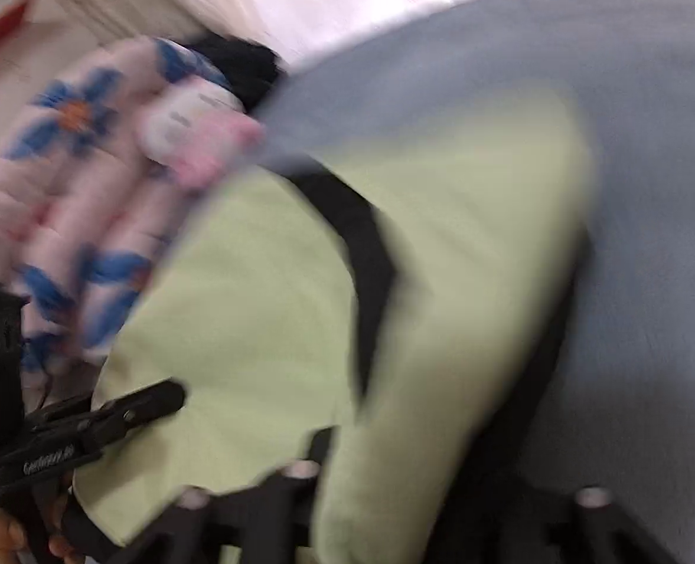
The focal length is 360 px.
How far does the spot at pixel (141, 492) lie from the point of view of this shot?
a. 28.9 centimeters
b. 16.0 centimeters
b. 16.0 centimeters
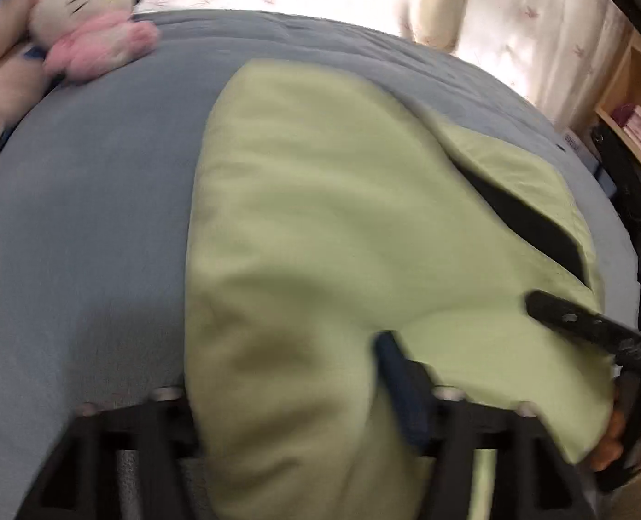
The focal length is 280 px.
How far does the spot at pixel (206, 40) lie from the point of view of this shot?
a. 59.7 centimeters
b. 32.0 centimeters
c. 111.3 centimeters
b. 32.0 centimeters
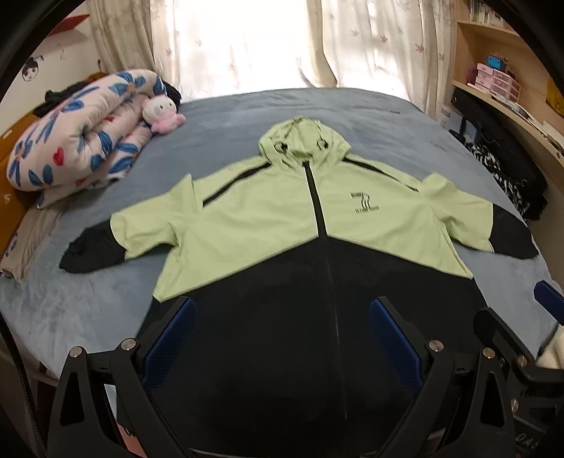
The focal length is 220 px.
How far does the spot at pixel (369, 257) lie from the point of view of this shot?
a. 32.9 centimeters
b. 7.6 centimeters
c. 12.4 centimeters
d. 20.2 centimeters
a. 32.9 centimeters
